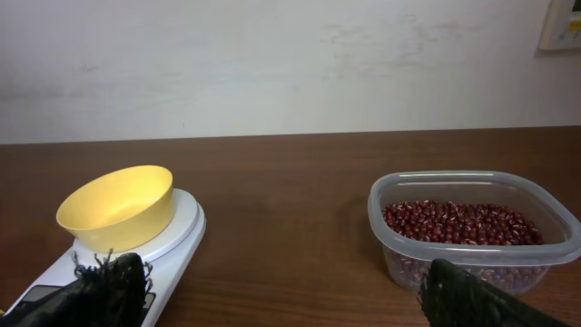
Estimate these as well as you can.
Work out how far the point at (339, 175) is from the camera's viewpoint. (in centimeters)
47.0 cm
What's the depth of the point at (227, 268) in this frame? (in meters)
0.326 m
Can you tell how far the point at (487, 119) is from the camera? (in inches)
22.0 in
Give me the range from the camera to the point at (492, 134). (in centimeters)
53.9 cm
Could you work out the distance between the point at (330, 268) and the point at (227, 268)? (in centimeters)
11.4 cm
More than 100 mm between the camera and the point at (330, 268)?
yes
